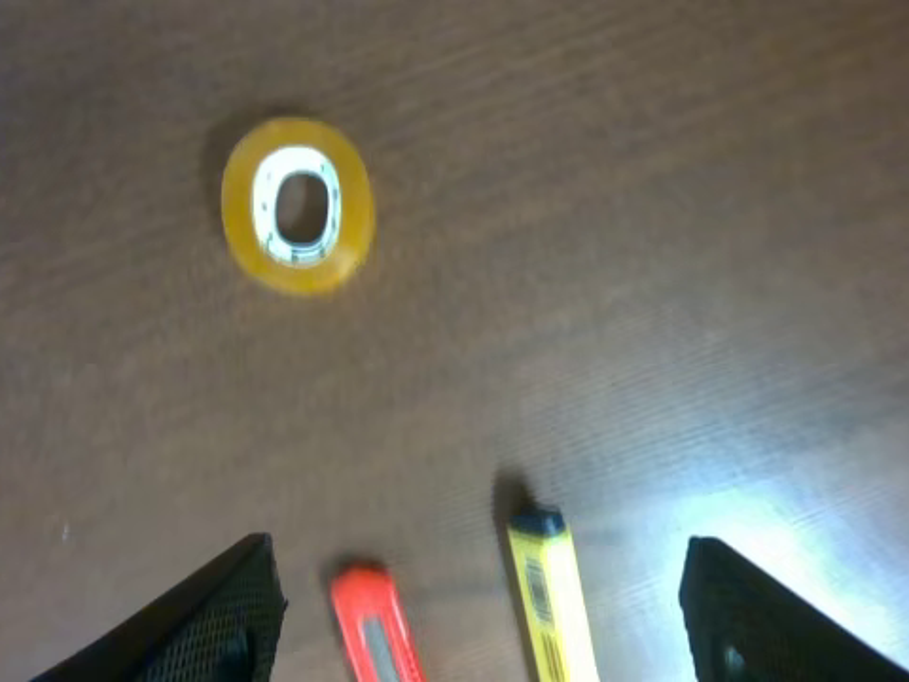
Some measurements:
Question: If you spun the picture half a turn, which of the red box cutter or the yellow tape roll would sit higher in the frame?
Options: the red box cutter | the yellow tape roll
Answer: the red box cutter

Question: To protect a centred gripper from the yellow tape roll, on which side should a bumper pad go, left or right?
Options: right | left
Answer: left

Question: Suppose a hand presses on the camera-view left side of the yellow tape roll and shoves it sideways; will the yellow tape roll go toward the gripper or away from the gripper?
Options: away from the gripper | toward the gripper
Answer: toward the gripper

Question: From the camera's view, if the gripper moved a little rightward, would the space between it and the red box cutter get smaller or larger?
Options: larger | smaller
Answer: larger

